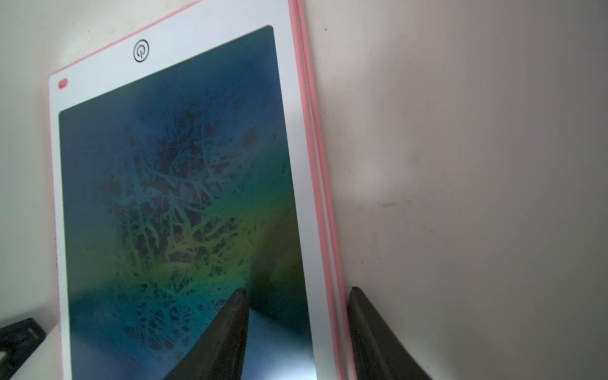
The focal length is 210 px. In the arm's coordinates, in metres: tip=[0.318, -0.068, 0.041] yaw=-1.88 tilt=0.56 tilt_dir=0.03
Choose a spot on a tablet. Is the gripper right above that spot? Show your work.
Tablet: pixel (195, 210)
Where the gripper would land: (300, 305)
Offset right in the picture: about -0.053 m
Offset up in the picture: about 0.038 m
Picture right, in the arm's axes = (cos(yaw), sin(yaw)) = (cos(-1.88), sin(-1.88)) = (-0.304, -0.953)
Picture up, in the arm's axes = (-sin(yaw), cos(yaw)) = (0.953, -0.304)
Move = offset right * picture right + offset up * picture up = -0.053 * (-0.304, -0.953) + 0.038 * (0.953, -0.304) = (0.052, 0.039) m
New position = tip + move = (0.318, -0.068) + (0.052, 0.039) = (0.370, -0.029) m
Distance to move = sqrt(0.052^2 + 0.039^2) = 0.065 m
Lined up (within 0.02 m)? 0.065 >= 0.02, so no
